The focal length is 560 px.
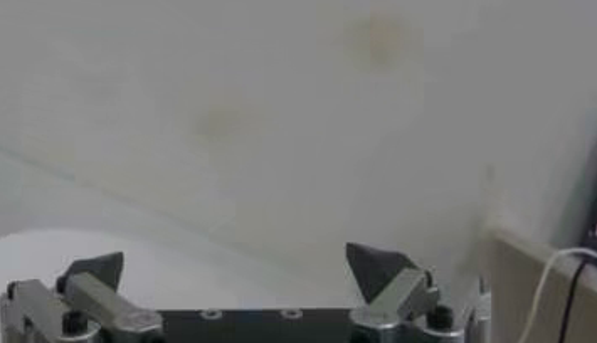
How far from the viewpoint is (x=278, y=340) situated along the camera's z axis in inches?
6.22

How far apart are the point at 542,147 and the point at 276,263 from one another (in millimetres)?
388

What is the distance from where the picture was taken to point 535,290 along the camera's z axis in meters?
0.682

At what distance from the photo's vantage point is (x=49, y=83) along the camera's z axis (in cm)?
65.3

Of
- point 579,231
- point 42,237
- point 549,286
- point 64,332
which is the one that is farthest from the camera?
point 579,231

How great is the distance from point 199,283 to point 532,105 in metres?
0.523

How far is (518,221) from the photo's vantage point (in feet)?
2.635

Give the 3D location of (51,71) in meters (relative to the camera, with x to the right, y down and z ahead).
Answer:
(-0.310, -0.125, 0.651)

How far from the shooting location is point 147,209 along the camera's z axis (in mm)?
700

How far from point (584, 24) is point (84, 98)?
0.661 metres

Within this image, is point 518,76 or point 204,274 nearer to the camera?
point 204,274

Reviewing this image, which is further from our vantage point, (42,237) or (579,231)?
(579,231)

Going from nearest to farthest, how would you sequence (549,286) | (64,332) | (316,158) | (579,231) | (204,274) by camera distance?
(64,332) → (204,274) → (549,286) → (316,158) → (579,231)

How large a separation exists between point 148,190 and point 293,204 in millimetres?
189

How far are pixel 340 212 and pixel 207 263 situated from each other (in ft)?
0.721

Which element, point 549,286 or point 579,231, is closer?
point 549,286

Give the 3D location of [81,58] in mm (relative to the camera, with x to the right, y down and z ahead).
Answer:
(-272, -142, 656)

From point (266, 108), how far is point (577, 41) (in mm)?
423

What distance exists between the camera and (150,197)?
70.2 cm

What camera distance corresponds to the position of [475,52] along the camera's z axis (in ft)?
2.476

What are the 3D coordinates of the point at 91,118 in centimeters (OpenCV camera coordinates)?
(-26.3, -6.7, 67.1)

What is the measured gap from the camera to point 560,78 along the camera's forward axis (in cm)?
78.5

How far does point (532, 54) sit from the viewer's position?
772 millimetres
